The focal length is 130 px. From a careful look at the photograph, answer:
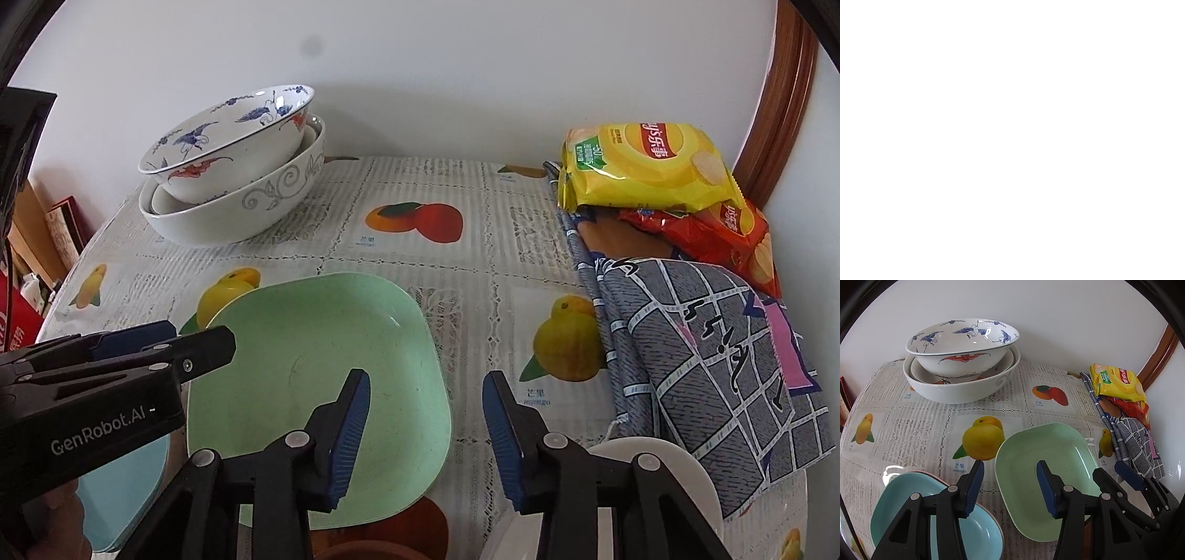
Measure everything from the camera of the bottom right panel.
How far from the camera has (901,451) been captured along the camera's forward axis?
14.1 cm

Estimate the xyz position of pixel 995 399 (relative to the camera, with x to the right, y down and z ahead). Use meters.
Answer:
(-0.025, -0.053, 0.221)

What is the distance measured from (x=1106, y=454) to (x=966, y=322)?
399mm

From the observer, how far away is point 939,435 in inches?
6.55

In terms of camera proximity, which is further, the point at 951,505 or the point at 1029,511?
the point at 1029,511

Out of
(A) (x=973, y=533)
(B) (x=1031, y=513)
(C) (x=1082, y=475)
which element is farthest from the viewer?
(C) (x=1082, y=475)

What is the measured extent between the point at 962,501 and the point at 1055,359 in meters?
0.387

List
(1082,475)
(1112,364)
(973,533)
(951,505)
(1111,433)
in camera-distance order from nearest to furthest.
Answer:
1. (951,505)
2. (973,533)
3. (1082,475)
4. (1111,433)
5. (1112,364)

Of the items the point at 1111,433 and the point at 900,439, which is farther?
the point at 1111,433

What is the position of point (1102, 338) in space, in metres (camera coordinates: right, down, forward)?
(0.274, -0.273, 0.248)

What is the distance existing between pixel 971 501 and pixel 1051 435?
5.55 inches

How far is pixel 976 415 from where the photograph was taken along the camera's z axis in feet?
0.629

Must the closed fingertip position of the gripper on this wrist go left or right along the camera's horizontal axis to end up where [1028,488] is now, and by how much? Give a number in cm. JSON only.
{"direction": "right", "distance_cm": 2.3}

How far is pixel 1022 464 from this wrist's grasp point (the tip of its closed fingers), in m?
0.038

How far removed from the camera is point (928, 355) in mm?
109

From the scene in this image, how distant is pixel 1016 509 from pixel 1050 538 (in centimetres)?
5.6

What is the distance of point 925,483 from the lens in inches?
4.55

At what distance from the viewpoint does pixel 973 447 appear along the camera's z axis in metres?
0.168

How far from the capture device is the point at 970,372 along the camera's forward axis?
0.150 m

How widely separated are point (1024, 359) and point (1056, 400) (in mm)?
156

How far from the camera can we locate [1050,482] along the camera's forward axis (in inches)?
3.28

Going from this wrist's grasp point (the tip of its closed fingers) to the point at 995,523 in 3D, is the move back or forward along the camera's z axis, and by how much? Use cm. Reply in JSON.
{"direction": "back", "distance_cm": 2.5}

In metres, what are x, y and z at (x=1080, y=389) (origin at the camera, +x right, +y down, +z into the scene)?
(0.187, -0.107, 0.305)

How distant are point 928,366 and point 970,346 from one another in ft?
0.426

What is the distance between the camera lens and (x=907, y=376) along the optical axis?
0.124 m

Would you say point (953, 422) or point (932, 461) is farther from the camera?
point (953, 422)

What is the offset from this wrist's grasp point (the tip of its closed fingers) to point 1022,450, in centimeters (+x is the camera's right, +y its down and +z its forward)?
(1.6, -0.9, 3.8)
